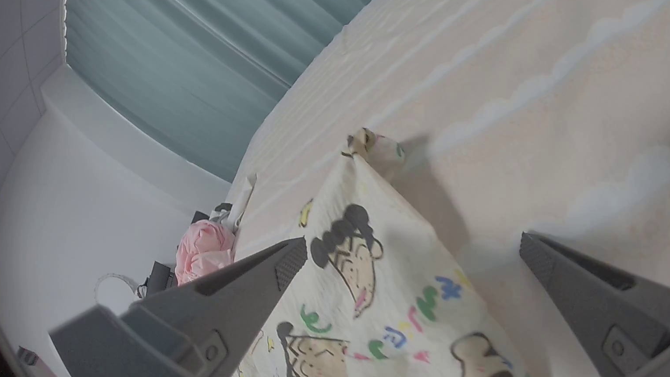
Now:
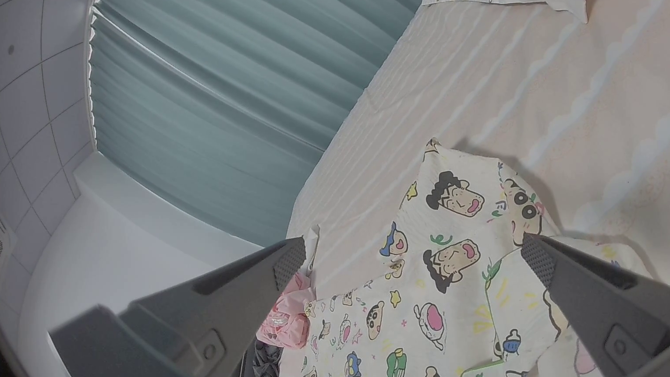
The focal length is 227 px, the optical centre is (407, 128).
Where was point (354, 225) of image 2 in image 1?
[279, 193]
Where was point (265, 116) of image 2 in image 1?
[233, 39]
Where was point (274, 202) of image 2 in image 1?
[234, 133]
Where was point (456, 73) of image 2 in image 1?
[453, 16]
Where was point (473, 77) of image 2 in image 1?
[477, 24]
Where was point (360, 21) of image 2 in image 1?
out of view
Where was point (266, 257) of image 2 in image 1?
on the gripper
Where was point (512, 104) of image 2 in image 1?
[548, 84]
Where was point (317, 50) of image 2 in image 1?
out of view
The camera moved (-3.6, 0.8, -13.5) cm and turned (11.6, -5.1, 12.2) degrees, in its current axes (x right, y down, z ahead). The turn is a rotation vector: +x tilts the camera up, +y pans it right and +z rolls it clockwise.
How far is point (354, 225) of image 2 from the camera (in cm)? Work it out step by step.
In image 1: (279, 193)
Lens distortion: too large to triangulate
Depth ≈ 46.6 cm
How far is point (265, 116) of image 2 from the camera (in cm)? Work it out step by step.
In image 1: (233, 39)
Lens distortion: too large to triangulate
Depth ≈ 143.1 cm
